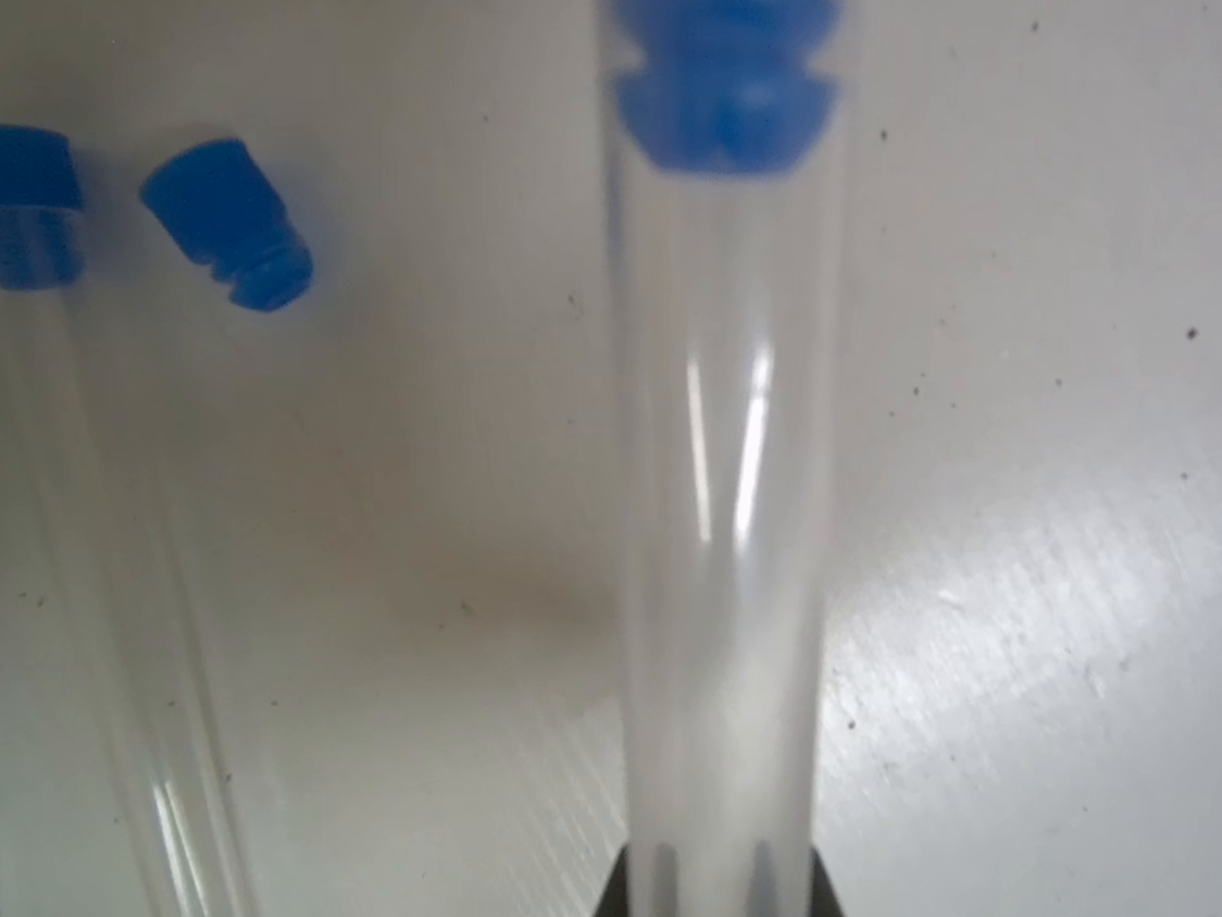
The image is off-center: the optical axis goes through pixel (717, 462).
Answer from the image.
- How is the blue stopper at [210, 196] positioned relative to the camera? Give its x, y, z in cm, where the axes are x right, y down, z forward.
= -7.4, -3.7, 10.5
